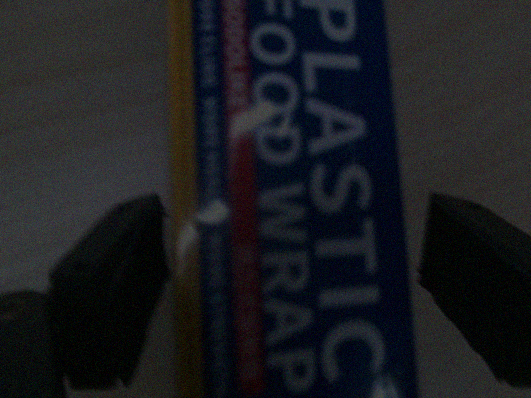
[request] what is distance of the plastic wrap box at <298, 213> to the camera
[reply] Its depth is about 11.4 centimetres.
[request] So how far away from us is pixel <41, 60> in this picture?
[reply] About 12.4 centimetres.
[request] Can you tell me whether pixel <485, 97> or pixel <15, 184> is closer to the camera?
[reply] Pixel <15, 184> is nearer the lens.
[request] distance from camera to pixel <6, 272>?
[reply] Approximately 11.7 centimetres.
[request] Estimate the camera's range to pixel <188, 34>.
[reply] About 11.7 centimetres from the camera.
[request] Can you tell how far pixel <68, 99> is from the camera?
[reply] I'd estimate 12.5 centimetres.
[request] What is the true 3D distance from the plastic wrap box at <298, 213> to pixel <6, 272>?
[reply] About 8.9 centimetres, straight-line.
